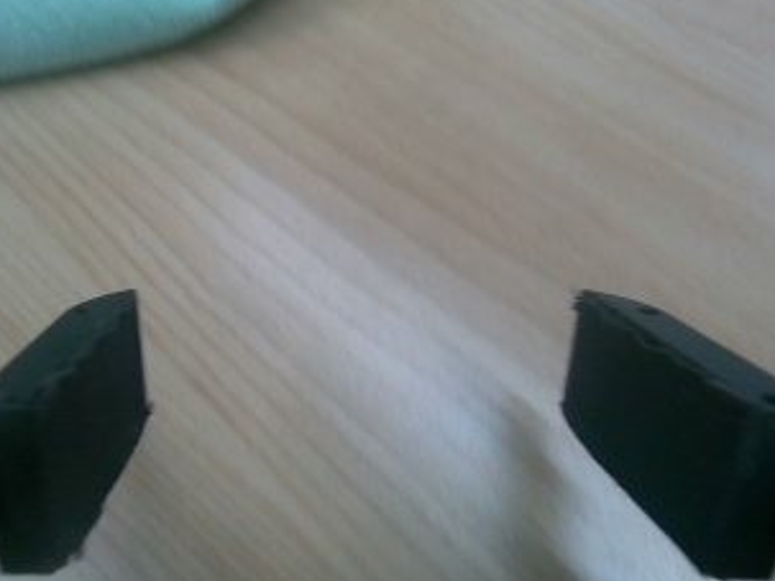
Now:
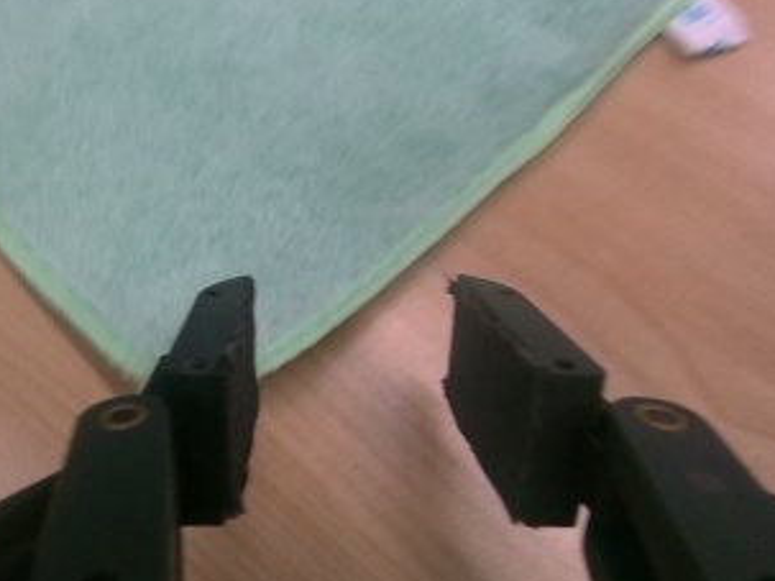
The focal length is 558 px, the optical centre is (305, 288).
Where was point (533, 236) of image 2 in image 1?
hidden
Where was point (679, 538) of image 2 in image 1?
on the gripper
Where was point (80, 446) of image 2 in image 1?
on the gripper
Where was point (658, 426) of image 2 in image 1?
on the gripper
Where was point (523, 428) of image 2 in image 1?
on the gripper
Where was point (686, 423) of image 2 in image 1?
on the gripper
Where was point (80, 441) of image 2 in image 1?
on the gripper
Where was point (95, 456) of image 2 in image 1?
on the gripper
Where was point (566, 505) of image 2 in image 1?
on the gripper
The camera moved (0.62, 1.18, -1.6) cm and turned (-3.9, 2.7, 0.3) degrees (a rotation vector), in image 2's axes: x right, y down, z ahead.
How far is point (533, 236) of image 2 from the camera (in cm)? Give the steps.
In image 1: hidden, so can't triangulate
Estimated depth ≈ 14.9 cm
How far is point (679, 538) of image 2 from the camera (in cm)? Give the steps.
In image 1: it moves with the camera, so can't triangulate
Estimated depth ≈ 5.0 cm
